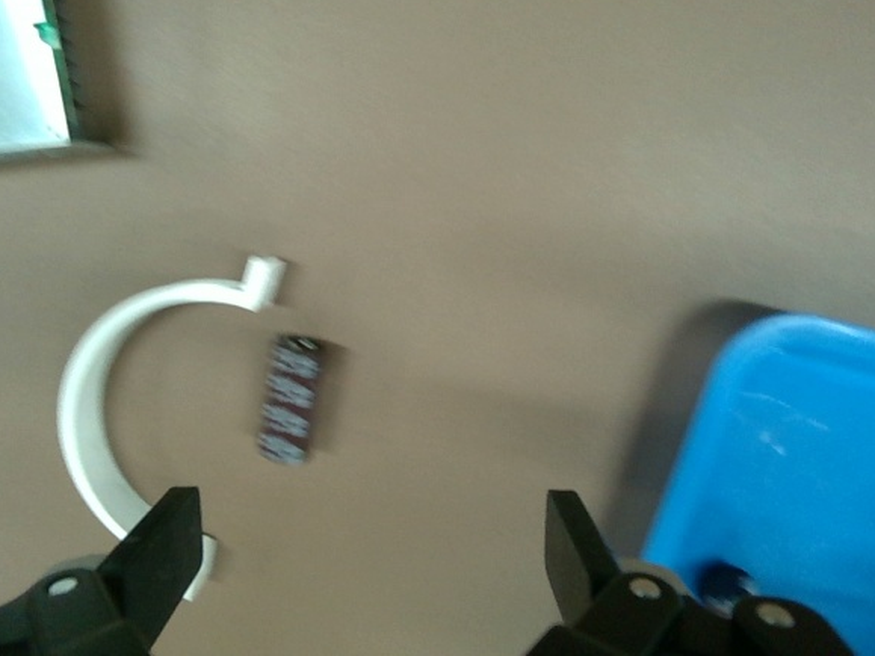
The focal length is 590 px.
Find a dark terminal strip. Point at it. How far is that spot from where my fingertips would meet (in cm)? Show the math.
Where the fingertips would meet: at (373, 521), depth ≈ 16.4 cm
Dark terminal strip: at (293, 399), depth ≈ 29.4 cm
Forward = object depth - fingertip depth = 29.4 - 16.4 = 13.0 cm
Right of the fingertips ≈ -4.8 cm
Down from the fingertips ≈ -1.2 cm
Distance = √(forward² + right² + down²) = √(13.0² + (-4.8)² + (-1.2)²) = 13.9 cm
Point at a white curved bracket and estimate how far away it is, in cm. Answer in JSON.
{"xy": [82, 399], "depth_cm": 31.4}
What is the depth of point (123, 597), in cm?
11.2
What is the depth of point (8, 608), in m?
0.106
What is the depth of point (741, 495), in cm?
31.3
